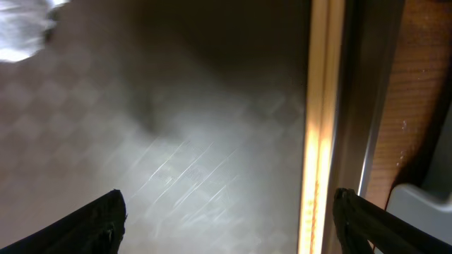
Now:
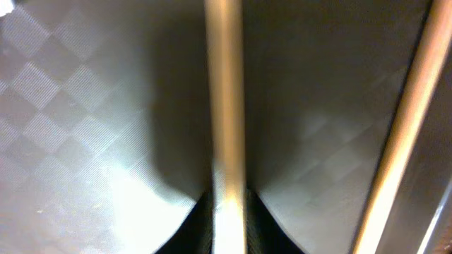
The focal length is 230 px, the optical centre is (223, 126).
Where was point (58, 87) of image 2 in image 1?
[91, 58]
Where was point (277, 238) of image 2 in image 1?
on the gripper
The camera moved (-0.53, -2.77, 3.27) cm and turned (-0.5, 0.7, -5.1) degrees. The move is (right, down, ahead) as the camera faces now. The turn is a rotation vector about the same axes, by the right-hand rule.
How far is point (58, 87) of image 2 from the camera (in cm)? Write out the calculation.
In image 1: (91, 58)
Lens distortion: small
Corrected for the turn = (91, 58) rotated by (0.5, -0.7, 5.1) degrees = (94, 44)
Parallax in y = 44 - 87 = -43 px
Pixels from centre = 44 - 126 = -82 px
Depth = (focal length * move down - pixels from centre * move ahead) / parallax = (230 * (-2.77) - (-82) * 3.27) / (-43) = (-637.1 - (-268.14)) / (-43) = -368.96 / (-43) = 8.6 cm
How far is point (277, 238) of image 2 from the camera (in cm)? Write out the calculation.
In image 1: it moves with the camera, so can't triangulate
Depth ~ 6.1 cm
